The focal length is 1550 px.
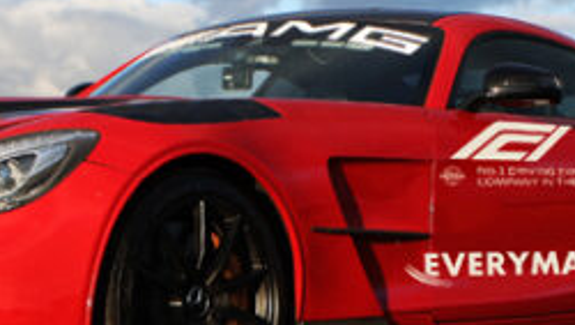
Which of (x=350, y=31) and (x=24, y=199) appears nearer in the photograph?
(x=24, y=199)

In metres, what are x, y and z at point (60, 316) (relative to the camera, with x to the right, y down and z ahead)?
(-0.62, 0.42, 4.19)

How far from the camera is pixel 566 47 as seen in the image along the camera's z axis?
6.53 m

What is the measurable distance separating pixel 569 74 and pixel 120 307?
283 centimetres

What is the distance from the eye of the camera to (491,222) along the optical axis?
17.9 ft

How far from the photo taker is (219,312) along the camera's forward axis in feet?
14.9

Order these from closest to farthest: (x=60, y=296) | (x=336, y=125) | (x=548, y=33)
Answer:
(x=60, y=296) → (x=336, y=125) → (x=548, y=33)

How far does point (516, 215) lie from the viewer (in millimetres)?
5548

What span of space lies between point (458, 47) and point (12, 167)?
215 centimetres

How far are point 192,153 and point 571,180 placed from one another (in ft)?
6.14

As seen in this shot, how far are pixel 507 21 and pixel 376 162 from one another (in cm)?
142

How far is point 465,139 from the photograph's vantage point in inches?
215

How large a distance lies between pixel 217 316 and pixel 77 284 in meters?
0.52

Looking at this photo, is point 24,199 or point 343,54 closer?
point 24,199

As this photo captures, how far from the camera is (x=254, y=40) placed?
5880 millimetres

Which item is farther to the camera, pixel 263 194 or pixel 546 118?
pixel 546 118

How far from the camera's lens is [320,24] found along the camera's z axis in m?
5.90

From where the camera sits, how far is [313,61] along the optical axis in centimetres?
563

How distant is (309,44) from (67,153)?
1633 millimetres

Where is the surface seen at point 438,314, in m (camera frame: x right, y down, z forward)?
(0.51, 0.51, 5.22)

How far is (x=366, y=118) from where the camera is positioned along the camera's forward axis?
5.16 metres

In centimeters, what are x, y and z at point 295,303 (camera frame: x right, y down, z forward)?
(2, 43, 475)

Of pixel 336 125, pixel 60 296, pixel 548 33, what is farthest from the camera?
pixel 548 33
